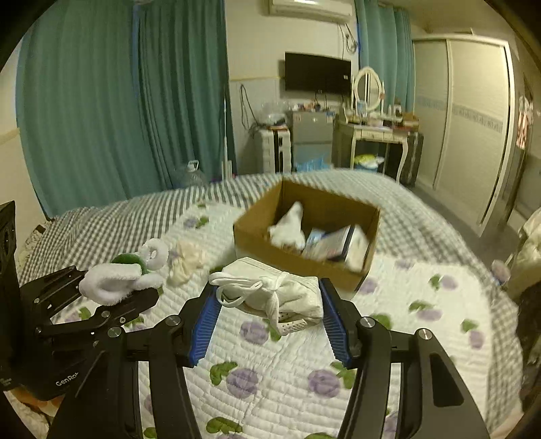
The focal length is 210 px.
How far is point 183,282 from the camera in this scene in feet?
1.13

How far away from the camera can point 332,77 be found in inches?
65.33

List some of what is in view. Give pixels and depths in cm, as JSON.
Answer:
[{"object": "white drawstring pouch", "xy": [270, 292], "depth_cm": 10.0}, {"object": "floral quilt", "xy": [270, 388], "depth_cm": 20.6}, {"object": "open cardboard box", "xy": [324, 202], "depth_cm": 41.6}]

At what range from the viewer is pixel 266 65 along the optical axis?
1.58 m

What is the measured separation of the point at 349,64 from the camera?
157.4cm

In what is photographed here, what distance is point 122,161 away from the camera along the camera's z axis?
4.254 feet

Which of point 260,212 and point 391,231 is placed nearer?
point 260,212

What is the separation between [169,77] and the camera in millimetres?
1503

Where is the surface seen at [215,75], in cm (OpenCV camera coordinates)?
(-53.5, -149.8, 161.4)

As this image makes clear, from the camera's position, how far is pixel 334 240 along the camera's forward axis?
321 mm

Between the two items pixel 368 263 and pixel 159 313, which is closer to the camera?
pixel 368 263

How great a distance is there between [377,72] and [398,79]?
0.33 metres

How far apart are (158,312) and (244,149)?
1.98 meters

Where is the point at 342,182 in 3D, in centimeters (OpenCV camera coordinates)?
(23.5, -14.1, 63.7)

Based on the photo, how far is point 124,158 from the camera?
133.2cm

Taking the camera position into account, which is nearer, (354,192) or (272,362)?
(272,362)

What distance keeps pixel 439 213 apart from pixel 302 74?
6.427 ft

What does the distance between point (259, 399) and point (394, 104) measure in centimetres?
277.6
